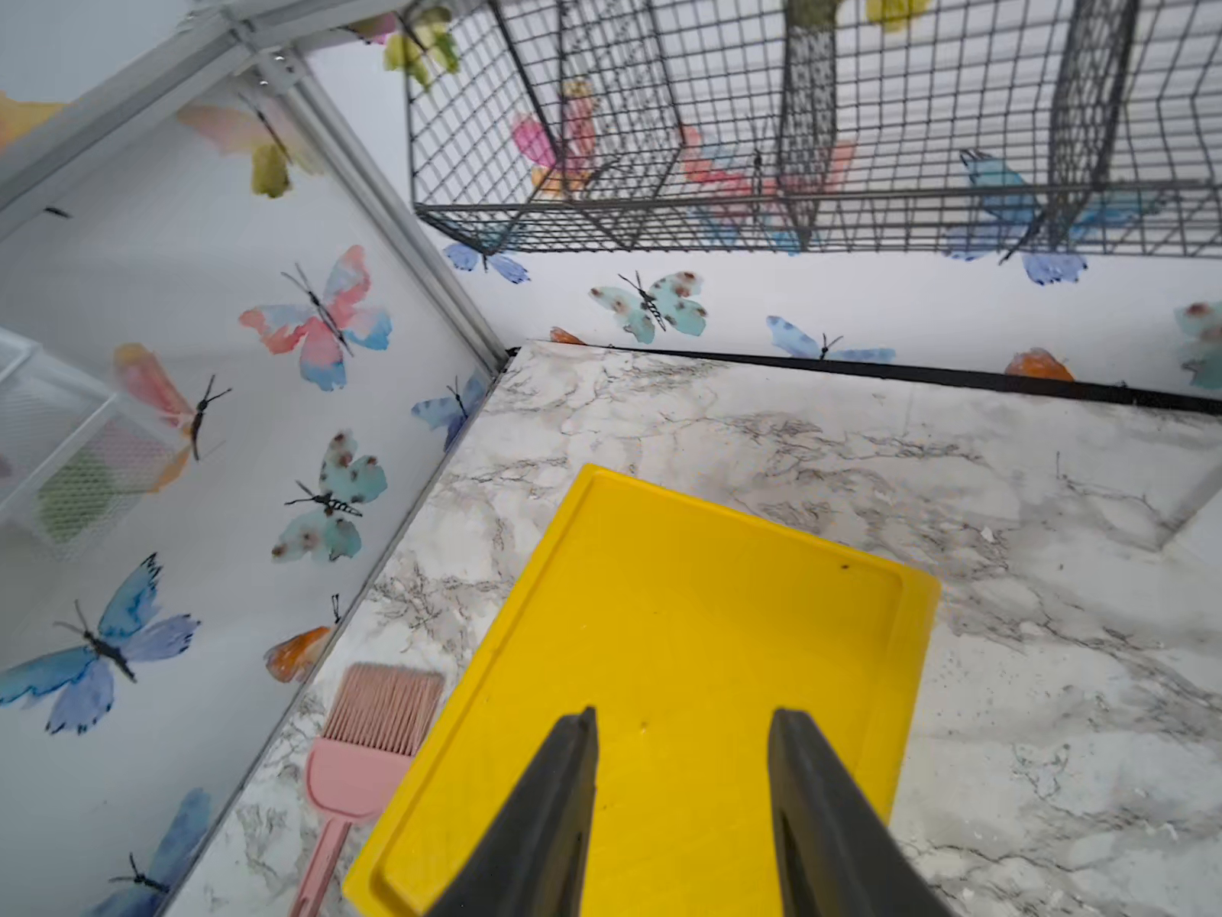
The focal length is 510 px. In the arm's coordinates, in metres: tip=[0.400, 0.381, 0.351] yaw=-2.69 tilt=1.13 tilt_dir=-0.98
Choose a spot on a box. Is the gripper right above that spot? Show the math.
Box: at (688, 602)
Spot straight below the gripper: (804, 838)
Error right in the picture ≈ -0.024 m
Error up in the picture ≈ 0.073 m
Picture right, in the arm's axes = (cos(yaw), sin(yaw)) = (cos(-2.69), sin(-2.69)) = (-0.900, -0.436)
Picture up, in the arm's axes = (-sin(yaw), cos(yaw)) = (0.436, -0.900)
Move = error right · picture right + error up · picture up = -0.024 · (-0.900, -0.436) + 0.073 · (0.436, -0.900) = (0.053, -0.055) m
New position = tip + move = (0.400, 0.381) + (0.053, -0.055) = (0.453, 0.326) m
Distance to move = √(0.053² + (-0.055)²) = 0.076 m
Lined up (within 0.02 m)? 0.076 ≥ 0.02, so no
